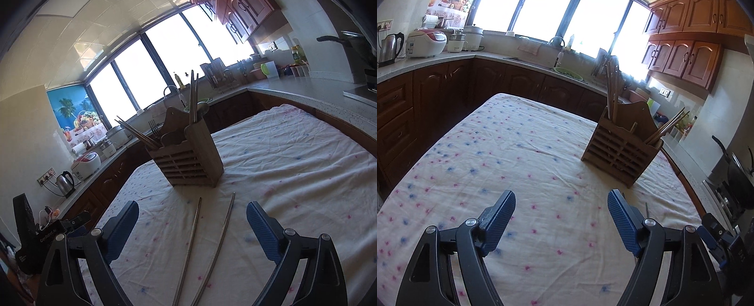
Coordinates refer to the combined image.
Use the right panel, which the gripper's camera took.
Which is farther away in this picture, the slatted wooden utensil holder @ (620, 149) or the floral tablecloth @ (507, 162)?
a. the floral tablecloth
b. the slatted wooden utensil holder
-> b. the slatted wooden utensil holder
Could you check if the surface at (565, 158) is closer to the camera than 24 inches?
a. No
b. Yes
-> b. Yes
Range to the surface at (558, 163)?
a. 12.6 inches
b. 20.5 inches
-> a. 12.6 inches
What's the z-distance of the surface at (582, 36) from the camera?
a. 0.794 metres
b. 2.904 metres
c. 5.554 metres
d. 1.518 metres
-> d. 1.518 metres
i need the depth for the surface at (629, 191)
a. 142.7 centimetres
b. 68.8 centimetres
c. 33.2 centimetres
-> c. 33.2 centimetres
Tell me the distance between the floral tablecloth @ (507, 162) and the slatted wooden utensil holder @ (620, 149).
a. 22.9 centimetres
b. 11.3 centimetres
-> a. 22.9 centimetres
